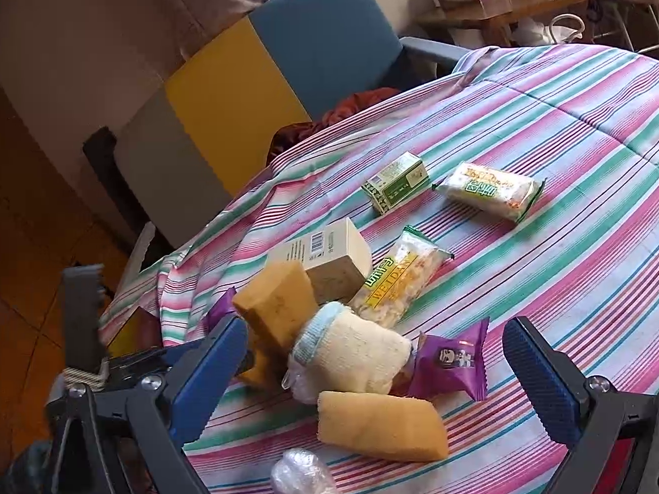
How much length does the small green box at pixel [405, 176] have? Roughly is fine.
About 70 mm.
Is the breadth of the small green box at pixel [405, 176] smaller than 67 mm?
Yes.
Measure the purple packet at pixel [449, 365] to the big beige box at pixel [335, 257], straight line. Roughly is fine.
About 129 mm.
